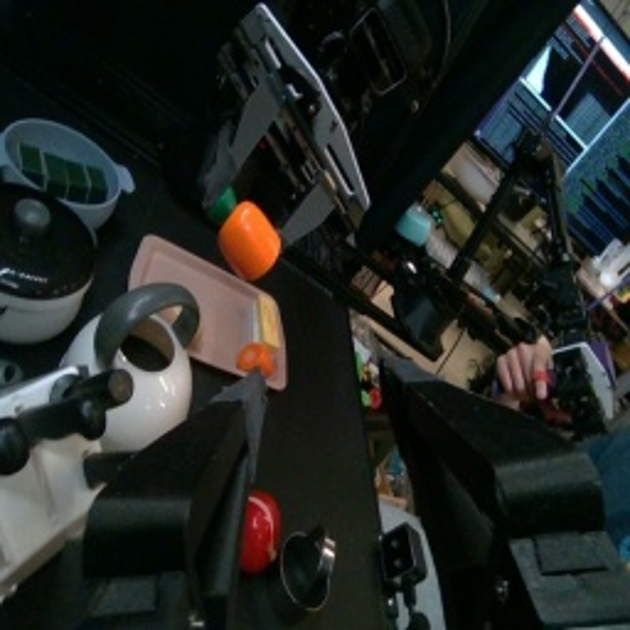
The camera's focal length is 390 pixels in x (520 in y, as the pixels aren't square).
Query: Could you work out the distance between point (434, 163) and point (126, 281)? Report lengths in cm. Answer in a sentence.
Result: Taking depth into account, point (434, 163) and point (126, 281) are 66.1 centimeters apart.
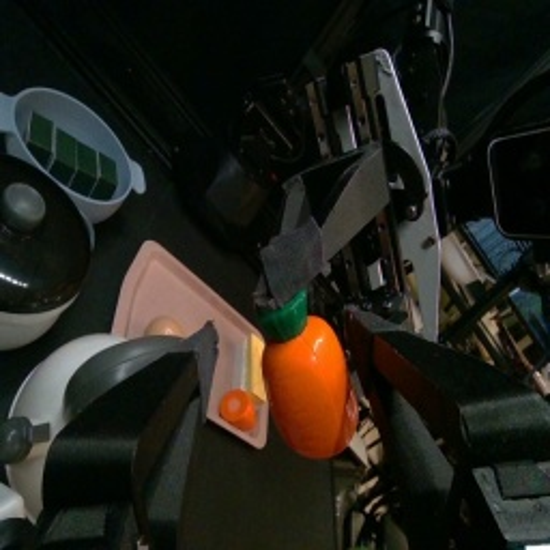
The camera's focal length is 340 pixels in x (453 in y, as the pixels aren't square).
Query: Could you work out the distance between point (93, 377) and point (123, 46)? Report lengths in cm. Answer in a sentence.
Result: Taking depth into account, point (93, 377) and point (123, 46) are 48.5 centimeters apart.
